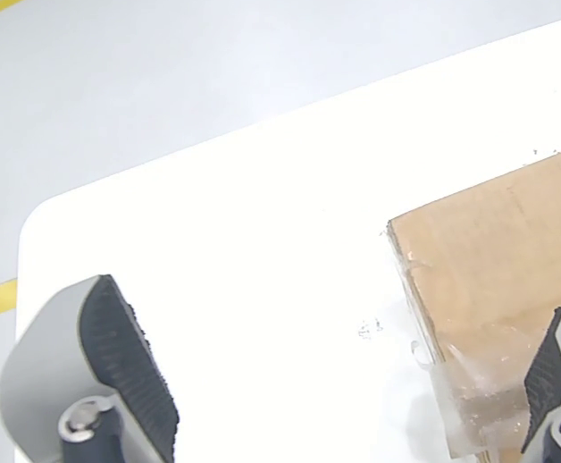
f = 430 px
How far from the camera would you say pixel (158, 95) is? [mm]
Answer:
1546
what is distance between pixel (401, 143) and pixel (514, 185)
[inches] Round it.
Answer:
9
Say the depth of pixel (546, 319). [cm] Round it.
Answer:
20
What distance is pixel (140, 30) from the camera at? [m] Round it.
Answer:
1.71
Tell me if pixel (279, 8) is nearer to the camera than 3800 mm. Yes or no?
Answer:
yes
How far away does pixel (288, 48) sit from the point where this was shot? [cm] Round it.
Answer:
145
